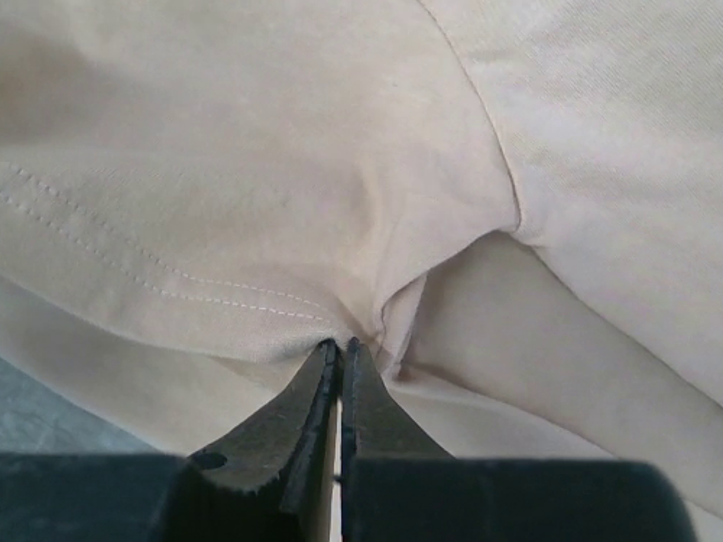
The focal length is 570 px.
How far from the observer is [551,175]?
180 mm

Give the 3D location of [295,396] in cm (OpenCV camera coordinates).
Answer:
(-1.2, 2.3, 10.4)

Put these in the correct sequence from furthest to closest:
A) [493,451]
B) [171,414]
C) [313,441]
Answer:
[171,414], [493,451], [313,441]

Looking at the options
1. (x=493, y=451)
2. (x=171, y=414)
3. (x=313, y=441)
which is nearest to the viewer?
(x=313, y=441)

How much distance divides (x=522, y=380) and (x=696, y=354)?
0.06m

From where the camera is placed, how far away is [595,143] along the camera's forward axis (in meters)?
0.18

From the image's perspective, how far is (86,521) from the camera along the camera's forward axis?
31mm

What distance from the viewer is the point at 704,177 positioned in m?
0.18

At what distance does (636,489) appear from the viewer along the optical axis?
3.2 centimetres

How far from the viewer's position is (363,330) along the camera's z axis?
17.0cm

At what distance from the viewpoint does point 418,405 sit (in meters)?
0.20

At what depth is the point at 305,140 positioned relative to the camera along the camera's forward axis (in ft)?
0.61

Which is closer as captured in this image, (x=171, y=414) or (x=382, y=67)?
(x=382, y=67)

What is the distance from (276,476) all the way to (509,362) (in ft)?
0.48

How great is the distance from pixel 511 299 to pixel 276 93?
0.343 feet

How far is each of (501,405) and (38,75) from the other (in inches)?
7.71

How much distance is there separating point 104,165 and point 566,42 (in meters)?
0.15

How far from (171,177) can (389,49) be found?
0.266 ft

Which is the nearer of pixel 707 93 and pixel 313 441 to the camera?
pixel 313 441

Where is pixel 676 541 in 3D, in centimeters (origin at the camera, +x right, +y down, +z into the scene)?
(1.7, 1.5, 3.0)

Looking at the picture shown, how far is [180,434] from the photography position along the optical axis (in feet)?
0.74

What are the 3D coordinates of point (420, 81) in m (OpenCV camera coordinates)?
(0.019, -0.060, 0.182)

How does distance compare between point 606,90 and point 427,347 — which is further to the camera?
point 427,347
